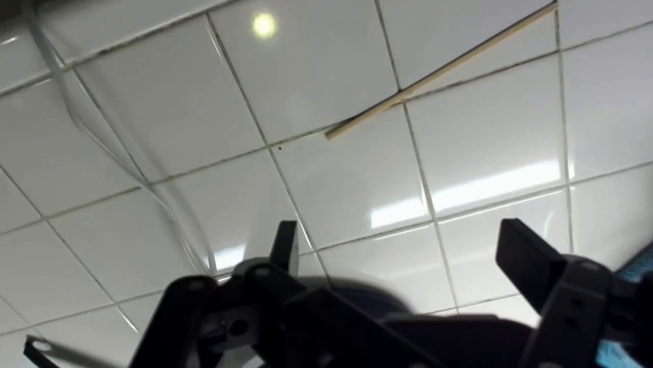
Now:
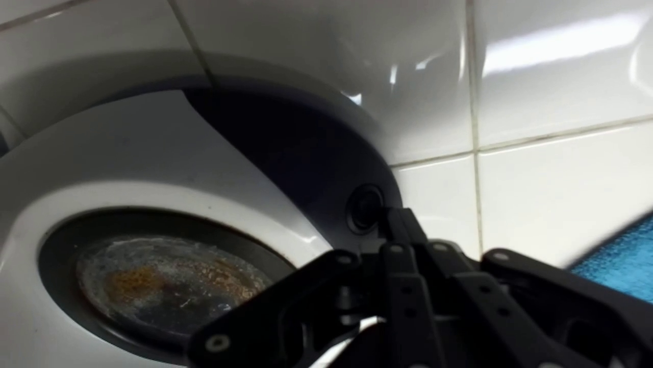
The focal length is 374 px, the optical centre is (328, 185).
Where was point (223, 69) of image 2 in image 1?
[337, 279]
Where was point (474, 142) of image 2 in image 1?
[457, 303]
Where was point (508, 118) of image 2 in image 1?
[471, 293]
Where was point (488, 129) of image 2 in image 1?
[463, 297]
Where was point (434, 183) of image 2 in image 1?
hidden
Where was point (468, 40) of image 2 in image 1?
[446, 265]
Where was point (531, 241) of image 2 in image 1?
hidden
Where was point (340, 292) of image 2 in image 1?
on the gripper
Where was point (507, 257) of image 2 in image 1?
on the gripper
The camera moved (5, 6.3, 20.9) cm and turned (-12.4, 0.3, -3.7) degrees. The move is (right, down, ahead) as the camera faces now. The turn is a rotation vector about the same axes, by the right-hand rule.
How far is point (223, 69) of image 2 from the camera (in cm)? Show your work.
Match in image 1: (337, 279)
Lens distortion: small
Without the rotation = (337, 279) rotated by (12.4, -0.3, 3.7) degrees = (331, 197)
Disparity in y = 197 - 69 = 128 px
Pixels from centre = 197 - 185 = 12 px
Depth = (focal length · move down - pixels from centre · move ahead) / disparity = (374 · 6.3 - 12 · 20.9) / 128 = (2356.2 - 250.8) / 128 = 2105.4 / 128 = 16.4 cm
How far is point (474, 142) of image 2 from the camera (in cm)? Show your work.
Match in image 1: (457, 303)
Lens distortion: small
Without the rotation = (457, 303) rotated by (12.4, -0.3, 3.7) degrees = (444, 226)
Disparity in y = 226 - 142 = 84 px
Pixels from centre = 226 - 185 = 41 px
Depth = (focal length · move down - pixels from centre · move ahead) / disparity = (374 · 6.3 - 41 · 20.9) / 84 = (2356.2 - 856.9) / 84 = 1499.3 / 84 = 17.8 cm
